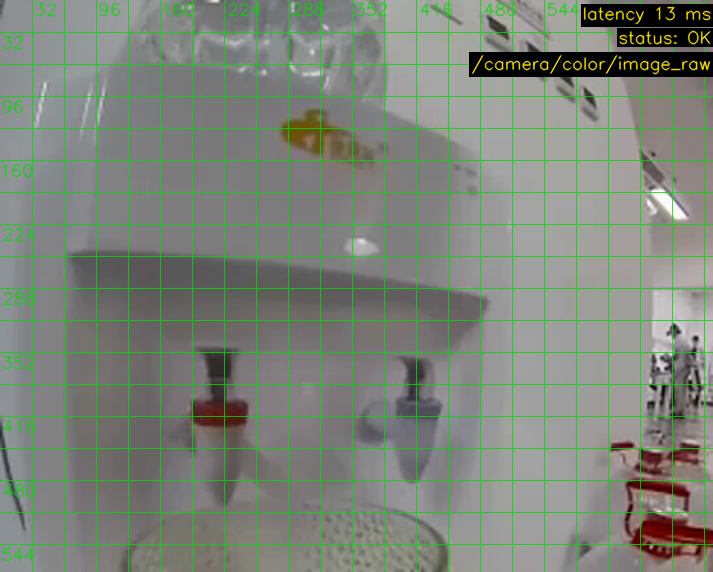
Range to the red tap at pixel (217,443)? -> about 136 mm
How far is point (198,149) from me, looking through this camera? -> about 172 mm
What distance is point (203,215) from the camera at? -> about 168 mm
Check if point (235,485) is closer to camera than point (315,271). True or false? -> true
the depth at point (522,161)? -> about 823 mm
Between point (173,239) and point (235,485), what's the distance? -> about 117 mm
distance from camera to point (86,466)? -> about 135 mm
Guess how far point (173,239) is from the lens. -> about 159 mm
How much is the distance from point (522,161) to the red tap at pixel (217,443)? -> about 877 mm
